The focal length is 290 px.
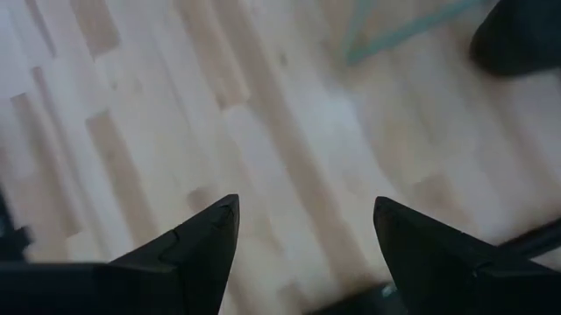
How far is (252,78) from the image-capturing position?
372 millimetres

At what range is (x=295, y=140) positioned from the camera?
36.1cm

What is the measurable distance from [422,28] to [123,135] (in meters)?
0.415

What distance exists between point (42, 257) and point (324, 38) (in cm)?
47.2

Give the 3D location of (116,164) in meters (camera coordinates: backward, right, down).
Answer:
(-0.377, -0.219, 0.007)

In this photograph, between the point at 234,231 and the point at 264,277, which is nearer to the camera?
the point at 234,231

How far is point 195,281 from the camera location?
0.066 meters

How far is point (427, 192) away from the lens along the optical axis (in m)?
0.342

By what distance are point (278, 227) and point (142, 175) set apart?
19.1 centimetres

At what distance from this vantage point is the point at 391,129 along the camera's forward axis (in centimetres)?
35.2

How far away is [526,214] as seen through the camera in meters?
0.331

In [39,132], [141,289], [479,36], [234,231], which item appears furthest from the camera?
[39,132]

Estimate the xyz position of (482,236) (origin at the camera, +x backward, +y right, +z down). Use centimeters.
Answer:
(-33.2, 23.9, 9.2)

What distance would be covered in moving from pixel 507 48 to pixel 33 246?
615 mm

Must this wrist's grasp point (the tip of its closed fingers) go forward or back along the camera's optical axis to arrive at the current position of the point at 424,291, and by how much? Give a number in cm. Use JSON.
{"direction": "back", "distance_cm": 3.4}

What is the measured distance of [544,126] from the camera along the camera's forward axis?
1.110 feet

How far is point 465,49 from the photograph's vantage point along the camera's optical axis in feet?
1.161

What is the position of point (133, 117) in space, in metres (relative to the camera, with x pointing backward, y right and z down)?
(-0.380, -0.197, -0.056)

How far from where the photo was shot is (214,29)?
381mm

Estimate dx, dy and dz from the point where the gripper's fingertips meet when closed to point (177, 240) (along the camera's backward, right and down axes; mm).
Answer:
(40, -36, 1)

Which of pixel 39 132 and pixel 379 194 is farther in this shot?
pixel 39 132

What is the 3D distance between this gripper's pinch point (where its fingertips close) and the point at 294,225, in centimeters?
25.0

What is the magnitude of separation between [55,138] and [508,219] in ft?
1.934

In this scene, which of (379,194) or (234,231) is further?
(379,194)

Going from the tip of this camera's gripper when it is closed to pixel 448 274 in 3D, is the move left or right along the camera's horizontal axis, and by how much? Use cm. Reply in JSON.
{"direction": "right", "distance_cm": 2.8}

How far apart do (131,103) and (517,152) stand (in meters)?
0.492

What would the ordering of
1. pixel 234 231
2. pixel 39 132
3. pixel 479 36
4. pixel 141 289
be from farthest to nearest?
pixel 39 132 > pixel 479 36 > pixel 234 231 > pixel 141 289
